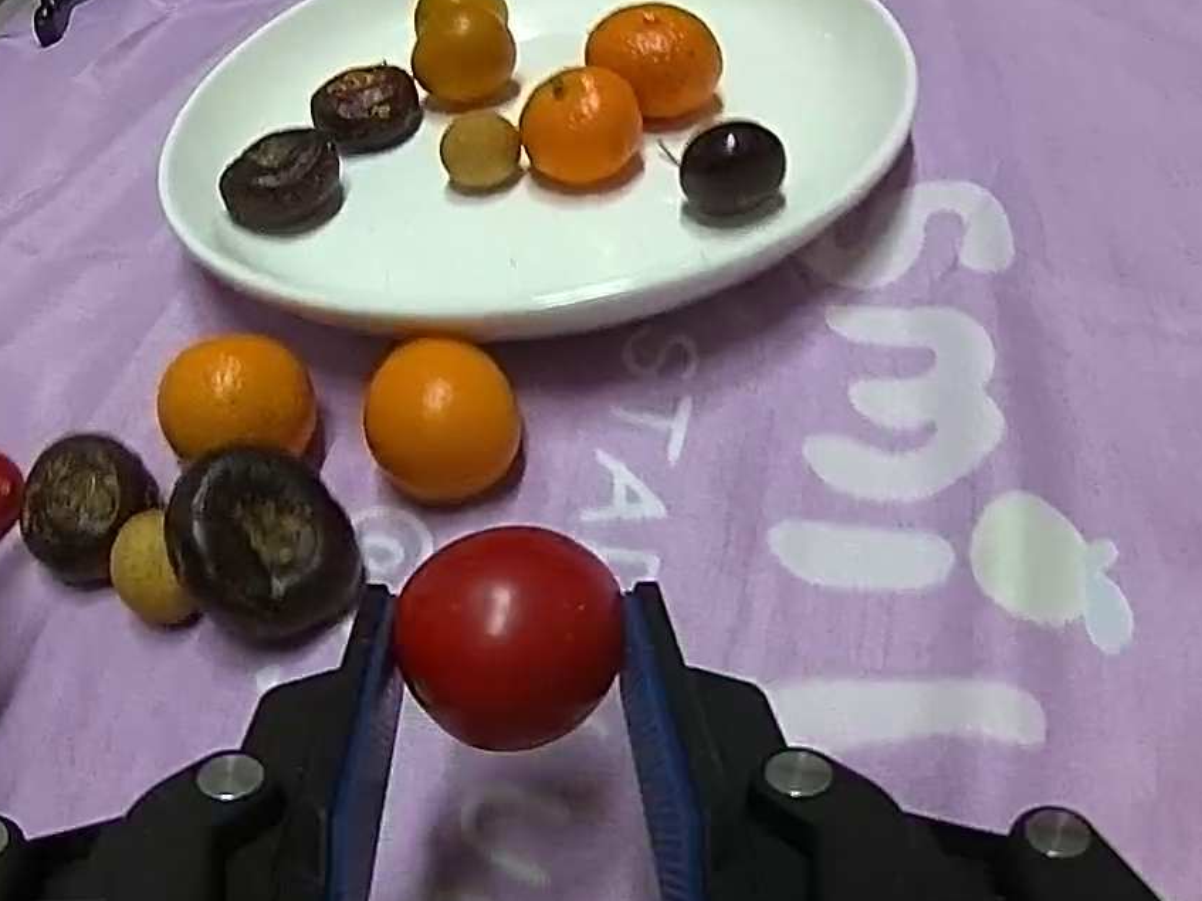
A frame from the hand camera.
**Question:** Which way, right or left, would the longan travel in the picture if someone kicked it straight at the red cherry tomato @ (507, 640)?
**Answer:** Right.

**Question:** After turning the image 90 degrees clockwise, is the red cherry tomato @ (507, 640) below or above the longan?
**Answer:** Below.

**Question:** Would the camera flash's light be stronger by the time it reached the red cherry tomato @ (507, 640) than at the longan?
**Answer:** Yes.

